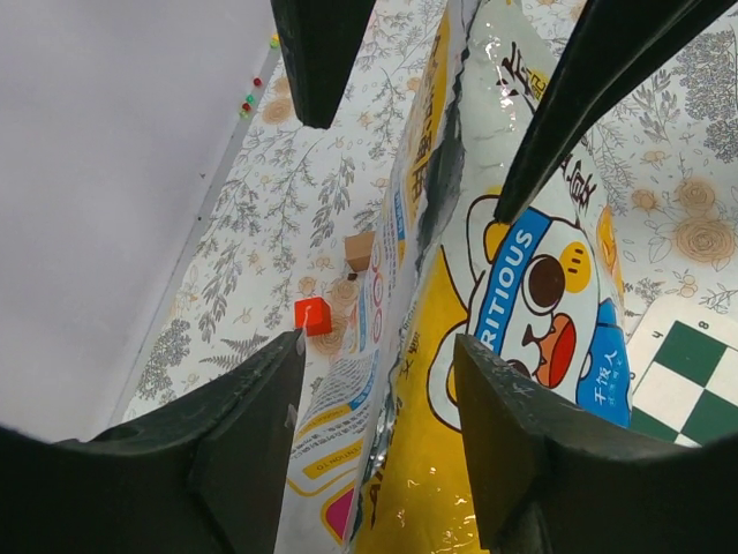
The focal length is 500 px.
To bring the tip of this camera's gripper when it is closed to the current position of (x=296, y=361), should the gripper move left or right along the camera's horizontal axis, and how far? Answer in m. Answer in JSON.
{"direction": "left", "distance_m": 0.021}

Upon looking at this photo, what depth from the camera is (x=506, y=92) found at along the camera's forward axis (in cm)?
20.1

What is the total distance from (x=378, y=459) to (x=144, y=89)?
45.2cm

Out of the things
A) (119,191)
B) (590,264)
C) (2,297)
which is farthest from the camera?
(119,191)

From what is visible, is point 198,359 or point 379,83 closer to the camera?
point 198,359

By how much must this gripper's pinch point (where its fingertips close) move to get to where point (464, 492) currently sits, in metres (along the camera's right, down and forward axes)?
(0.030, 0.053, 0.018)

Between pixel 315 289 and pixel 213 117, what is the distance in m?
0.259

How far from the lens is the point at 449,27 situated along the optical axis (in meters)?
0.208

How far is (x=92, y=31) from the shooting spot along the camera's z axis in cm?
42.1

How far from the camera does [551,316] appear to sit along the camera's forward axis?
0.706 feet

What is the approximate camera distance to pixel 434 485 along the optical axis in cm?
16.5

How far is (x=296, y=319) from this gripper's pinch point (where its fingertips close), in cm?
28.8

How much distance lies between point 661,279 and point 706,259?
1.50 inches

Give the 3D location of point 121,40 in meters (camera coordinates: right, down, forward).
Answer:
(-0.221, -0.211, 0.450)

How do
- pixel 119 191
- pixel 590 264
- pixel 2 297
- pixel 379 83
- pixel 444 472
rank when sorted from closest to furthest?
1. pixel 444 472
2. pixel 590 264
3. pixel 2 297
4. pixel 119 191
5. pixel 379 83

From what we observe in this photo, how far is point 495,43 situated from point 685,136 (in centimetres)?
32.0

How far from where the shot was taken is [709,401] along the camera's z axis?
13.18 inches

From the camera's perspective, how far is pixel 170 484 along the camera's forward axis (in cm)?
5.6

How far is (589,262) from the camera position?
22.8cm

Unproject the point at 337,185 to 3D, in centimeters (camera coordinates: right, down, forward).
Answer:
(-3.2, -9.4, 51.0)

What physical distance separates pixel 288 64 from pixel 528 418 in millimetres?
100

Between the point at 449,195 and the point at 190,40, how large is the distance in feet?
1.491

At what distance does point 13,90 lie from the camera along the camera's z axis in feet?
1.212

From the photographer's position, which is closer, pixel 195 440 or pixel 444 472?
pixel 195 440

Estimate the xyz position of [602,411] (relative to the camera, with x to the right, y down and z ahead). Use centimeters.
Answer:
(11.3, 6.5, 23.5)

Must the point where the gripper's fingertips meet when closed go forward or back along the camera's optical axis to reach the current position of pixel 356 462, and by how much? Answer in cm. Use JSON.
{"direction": "forward", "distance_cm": 3.8}

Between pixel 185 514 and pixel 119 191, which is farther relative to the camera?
pixel 119 191
